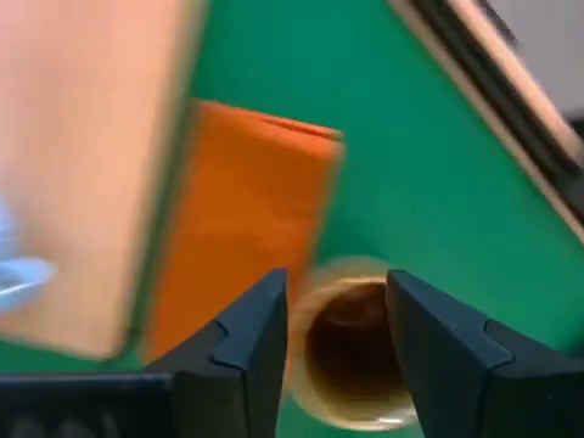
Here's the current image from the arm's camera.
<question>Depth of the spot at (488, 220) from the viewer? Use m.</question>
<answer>0.347m</answer>
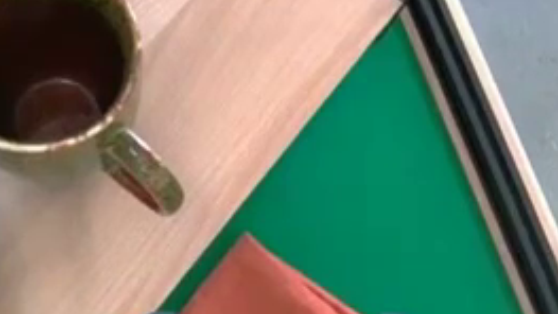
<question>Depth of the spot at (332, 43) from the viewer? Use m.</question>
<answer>0.468m</answer>
